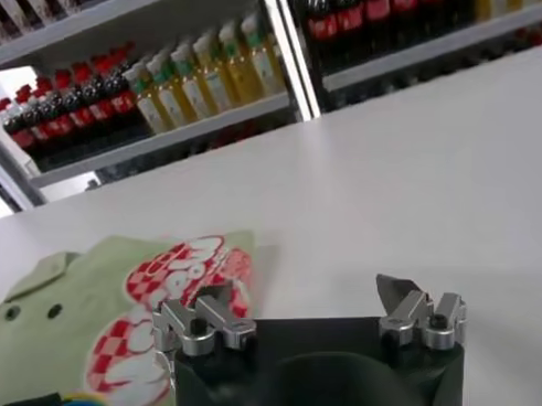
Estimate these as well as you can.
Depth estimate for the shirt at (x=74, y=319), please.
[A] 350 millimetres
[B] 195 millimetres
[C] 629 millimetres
[A]
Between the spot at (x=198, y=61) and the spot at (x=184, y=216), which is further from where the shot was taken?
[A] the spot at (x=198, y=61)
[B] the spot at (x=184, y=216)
[A]
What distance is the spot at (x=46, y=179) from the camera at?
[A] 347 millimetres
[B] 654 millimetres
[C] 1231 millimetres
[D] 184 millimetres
[C]
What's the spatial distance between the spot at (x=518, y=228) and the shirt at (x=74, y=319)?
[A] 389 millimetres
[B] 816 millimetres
[A]
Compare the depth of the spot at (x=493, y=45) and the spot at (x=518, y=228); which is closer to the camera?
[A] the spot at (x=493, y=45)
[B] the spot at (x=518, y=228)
[B]
